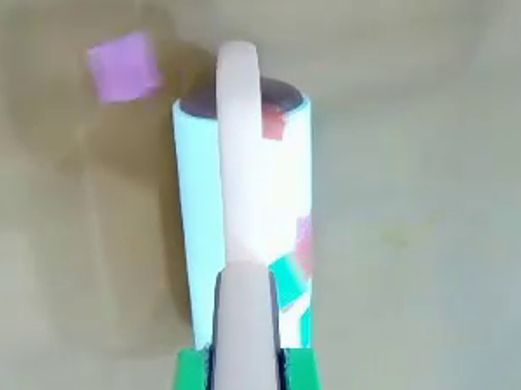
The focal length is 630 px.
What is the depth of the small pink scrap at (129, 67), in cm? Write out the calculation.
Physical size ≈ 2.1 cm
Edge pixels: (94, 79), (154, 59)
Size in pixels = √((154 - 94)² + (79 - 59)²) = 63 px
Depth = focal length · physical size / size in pixels = 630 · 2.1 / 63 = 21.0 cm
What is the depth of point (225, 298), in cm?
15.2
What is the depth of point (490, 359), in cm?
43.3
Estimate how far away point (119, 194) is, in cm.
21.7
